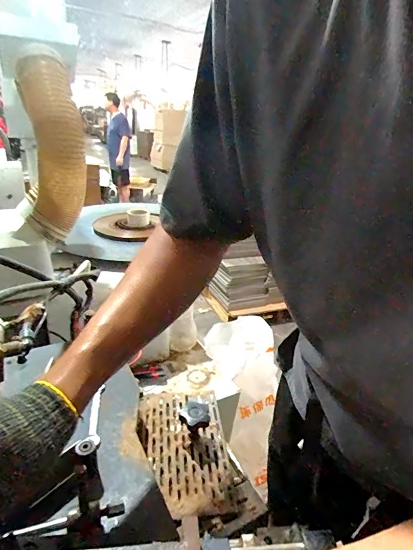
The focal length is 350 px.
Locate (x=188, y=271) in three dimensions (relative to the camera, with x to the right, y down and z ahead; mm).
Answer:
(-21, -4, 421)

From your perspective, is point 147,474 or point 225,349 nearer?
point 147,474

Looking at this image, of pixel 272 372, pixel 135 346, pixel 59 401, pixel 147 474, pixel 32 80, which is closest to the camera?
pixel 59 401

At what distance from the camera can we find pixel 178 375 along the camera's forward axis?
3.537 ft

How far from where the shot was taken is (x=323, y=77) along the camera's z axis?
24.4cm

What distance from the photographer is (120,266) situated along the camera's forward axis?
1.055m

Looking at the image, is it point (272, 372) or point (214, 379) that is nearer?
point (214, 379)

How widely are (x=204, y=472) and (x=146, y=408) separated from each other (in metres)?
0.151

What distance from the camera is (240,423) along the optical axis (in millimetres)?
1330

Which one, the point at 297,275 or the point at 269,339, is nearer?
the point at 297,275

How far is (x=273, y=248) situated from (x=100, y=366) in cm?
21.2

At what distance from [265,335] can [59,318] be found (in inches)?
30.29

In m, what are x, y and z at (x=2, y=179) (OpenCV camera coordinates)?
(-0.663, -0.312, 1.128)

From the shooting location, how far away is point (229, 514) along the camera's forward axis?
1.493 feet

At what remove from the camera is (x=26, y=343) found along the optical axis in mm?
445

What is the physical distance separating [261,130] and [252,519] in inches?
18.55

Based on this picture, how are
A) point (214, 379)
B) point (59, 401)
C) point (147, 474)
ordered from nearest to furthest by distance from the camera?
point (59, 401), point (147, 474), point (214, 379)

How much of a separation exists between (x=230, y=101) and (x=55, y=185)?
0.633 m

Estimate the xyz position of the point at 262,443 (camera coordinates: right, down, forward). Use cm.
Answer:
(21.2, 63.7, 131.1)

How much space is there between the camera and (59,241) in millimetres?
867

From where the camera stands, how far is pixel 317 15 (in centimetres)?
23.9

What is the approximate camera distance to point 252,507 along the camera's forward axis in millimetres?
463

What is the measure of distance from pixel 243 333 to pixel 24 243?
0.880 meters
